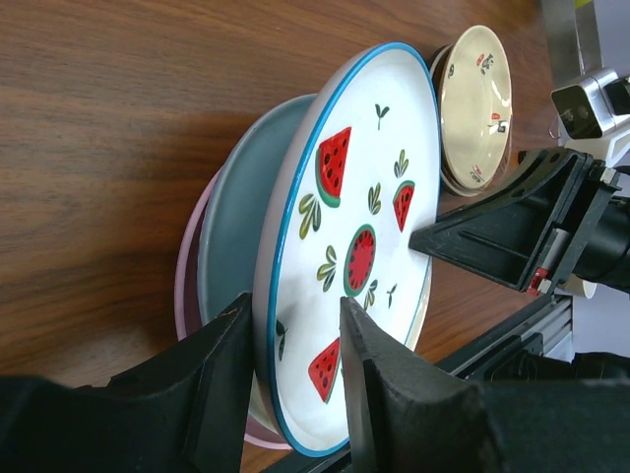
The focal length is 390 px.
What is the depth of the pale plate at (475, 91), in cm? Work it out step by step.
Real size: about 15.1 cm
Opposite edges: (474, 27), (474, 188)
Size in pixels = 188 - 27 = 161 px
Depth = focal length * real size / size in pixels = 390 * 15.1 / 161 = 36.6 cm
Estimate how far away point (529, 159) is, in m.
0.289
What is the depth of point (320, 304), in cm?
18.0
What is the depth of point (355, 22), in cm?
30.5
